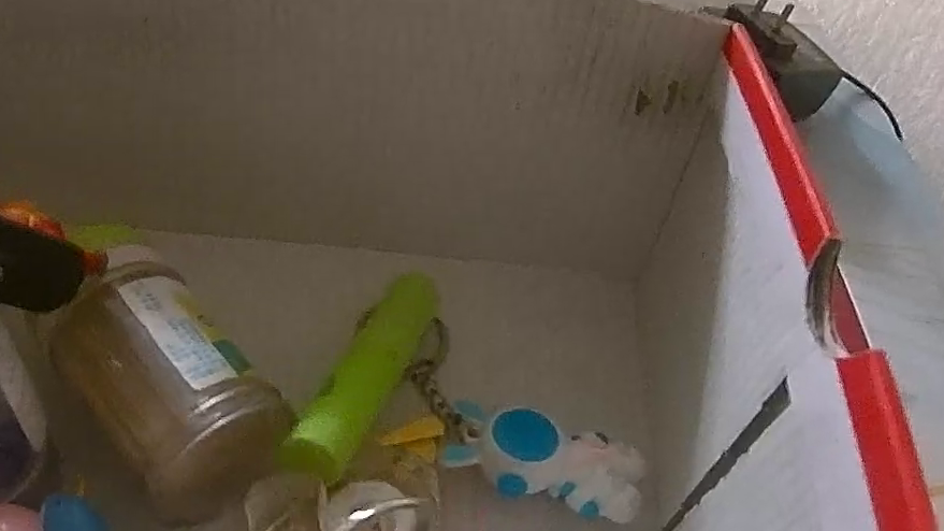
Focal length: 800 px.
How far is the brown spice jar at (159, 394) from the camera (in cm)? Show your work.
Actual span ≈ 3.5 cm
Edges: (108, 434), (219, 348)
Span in the image = sqrt((219 - 108)^2 + (434 - 348)^2) = 140 px
Distance = focal length * actual span / span in the image = 800 * 3.5 / 140 = 20.0 cm
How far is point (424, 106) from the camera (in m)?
0.23
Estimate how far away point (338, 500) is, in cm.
20.3
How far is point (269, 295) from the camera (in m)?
0.26
